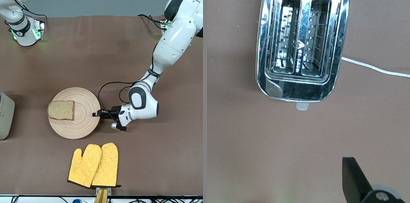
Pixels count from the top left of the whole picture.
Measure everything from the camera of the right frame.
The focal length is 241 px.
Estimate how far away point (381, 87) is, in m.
0.644
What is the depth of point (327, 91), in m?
0.451
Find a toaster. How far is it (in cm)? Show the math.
Location: (303, 30)
Endpoints: (258, 26), (345, 36)
Size in pixels = √((345 - 258)² + (36 - 26)²) = 88 px
Physical size ≈ 15.5 cm
Distance from the camera = focal length · physical size / size in pixels = 241 · 15.5 / 88 = 42.4 cm
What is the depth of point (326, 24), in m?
0.435
